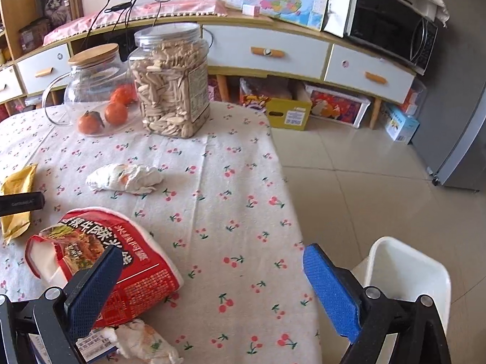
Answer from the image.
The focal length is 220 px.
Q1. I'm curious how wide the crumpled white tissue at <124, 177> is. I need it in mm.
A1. 32 millimeters

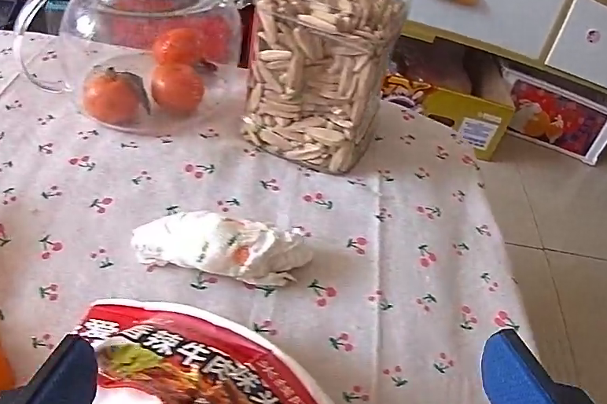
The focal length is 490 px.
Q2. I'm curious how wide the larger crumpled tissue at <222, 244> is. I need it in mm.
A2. 30 millimeters

